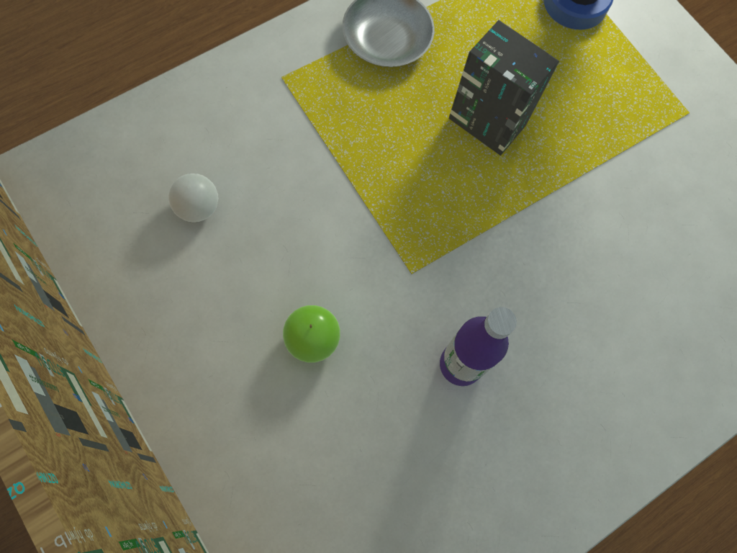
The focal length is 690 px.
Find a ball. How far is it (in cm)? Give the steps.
Location: (193, 197)
Opposite edges: (168, 198), (217, 198)
Size in pixels = 217 - 168 = 49 px
Actual size ≈ 6.4 cm
Distance from the camera = focal length * actual size / size in pixels = 690 * 6.4 / 49 = 90.1 cm
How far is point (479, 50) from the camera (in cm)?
89.2
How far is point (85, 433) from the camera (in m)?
0.628
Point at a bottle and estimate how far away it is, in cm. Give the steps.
Location: (477, 347)
Opposite edges: (461, 327), (497, 363)
Size in pixels = sqrt((497 - 461)^2 + (363 - 327)^2) = 51 px
Actual size ≈ 5.7 cm
Distance from the camera = focal length * actual size / size in pixels = 690 * 5.7 / 51 = 77.1 cm
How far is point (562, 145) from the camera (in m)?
1.042
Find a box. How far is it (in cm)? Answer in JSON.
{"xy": [501, 86], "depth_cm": 90.3}
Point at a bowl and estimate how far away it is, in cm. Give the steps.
Location: (388, 30)
Opposite edges: (343, 33), (433, 33)
Size in pixels = 433 - 343 = 90 px
Actual size ≈ 14.0 cm
Distance from the camera = focal length * actual size / size in pixels = 690 * 14.0 / 90 = 107.3 cm
